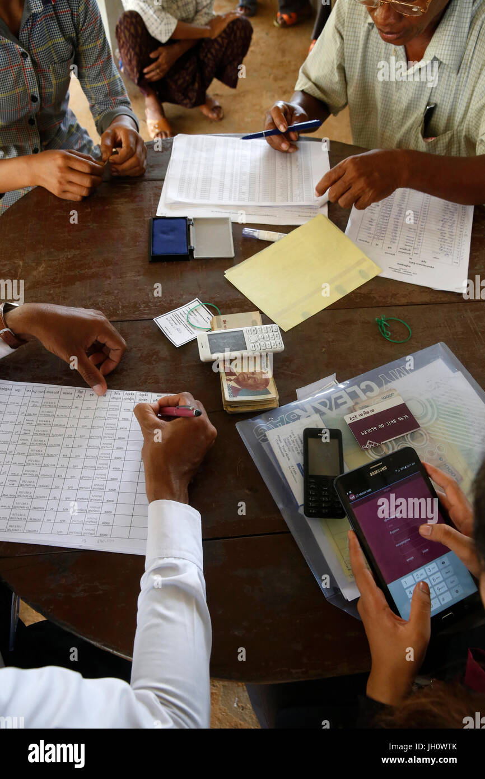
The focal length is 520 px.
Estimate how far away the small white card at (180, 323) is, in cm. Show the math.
Edge pixels: (163, 334), (210, 311)
True size across the line of sight ≈ 11.0 cm
Size in the image = √((210 - 163)² + (334 - 311)²) = 52 px
Depth = focal length × true size / size in the image = 520 × 11.0 / 52 = 110.0 cm
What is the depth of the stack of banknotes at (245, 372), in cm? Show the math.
Edge pixels: (235, 314), (250, 412)
True size across the line of sight ≈ 19.0 cm
Size in the image = √((250 - 235)² + (412 - 314)²) = 99 px
Depth = focal length × true size / size in the image = 520 × 19.0 / 99 = 99.8 cm
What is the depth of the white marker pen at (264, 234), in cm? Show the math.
Edge pixels: (242, 229), (285, 236)
True size across the line of sight ≈ 10.2 cm
Size in the image = √((285 - 242)² + (236 - 229)²) = 44 px
Depth = focal length × true size / size in the image = 520 × 10.2 / 44 = 120.5 cm
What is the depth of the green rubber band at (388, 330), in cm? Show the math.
Edge pixels: (378, 329), (411, 329)
True size across the line of sight ≈ 7.1 cm
Size in the image = 411 - 378 = 33 px
Depth = focal length × true size / size in the image = 520 × 7.1 / 33 = 111.9 cm
